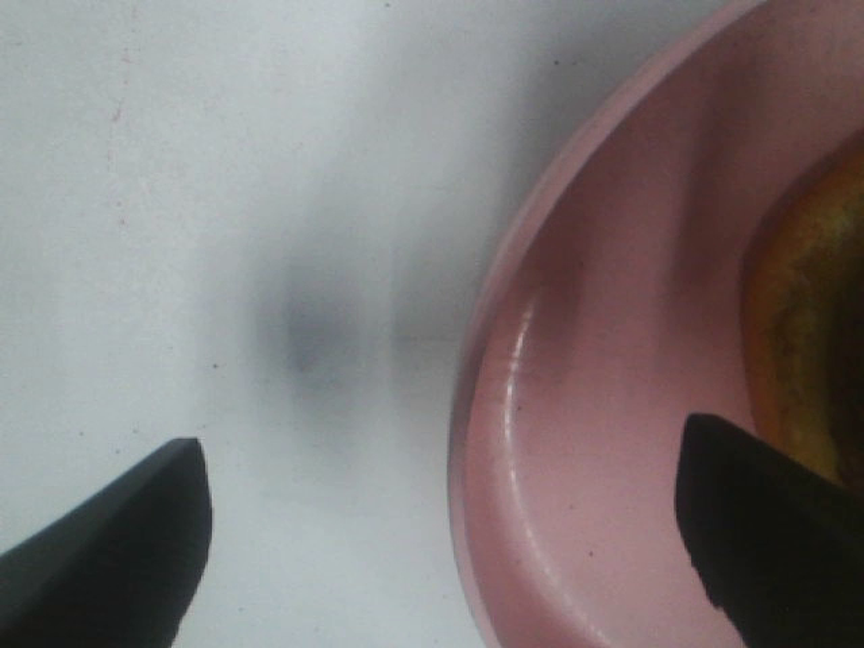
**Question:** How far is the pink plate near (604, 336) displaced sideways from the gripper fingers? Give it in mm. Count right as positive.
**Answer:** +40

**Question:** How far past the fingertips, in the pointing direction, is the pink plate? Give it in mm.
**Answer:** 41

